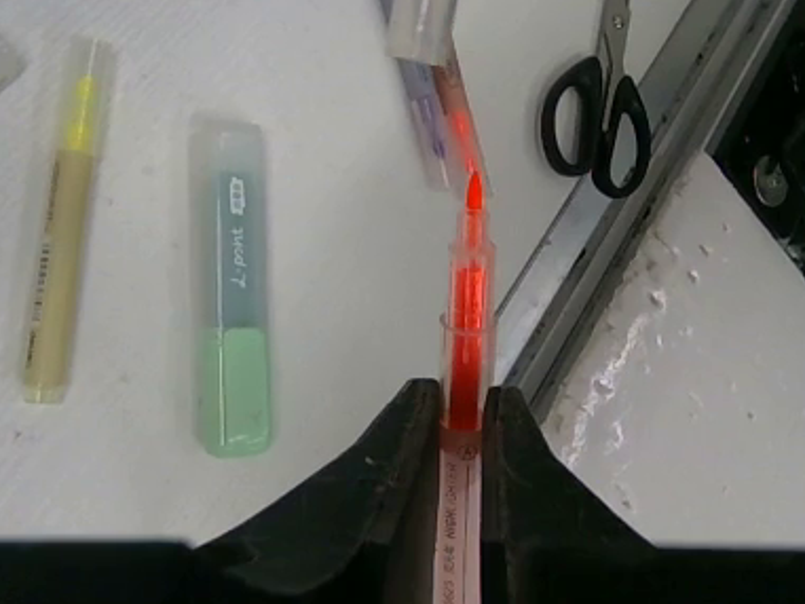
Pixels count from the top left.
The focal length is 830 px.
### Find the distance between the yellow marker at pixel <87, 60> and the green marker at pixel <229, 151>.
5.3 cm

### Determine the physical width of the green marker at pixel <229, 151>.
2.3 cm

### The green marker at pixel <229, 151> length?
11.8 cm

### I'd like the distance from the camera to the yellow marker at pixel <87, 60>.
26.8 cm

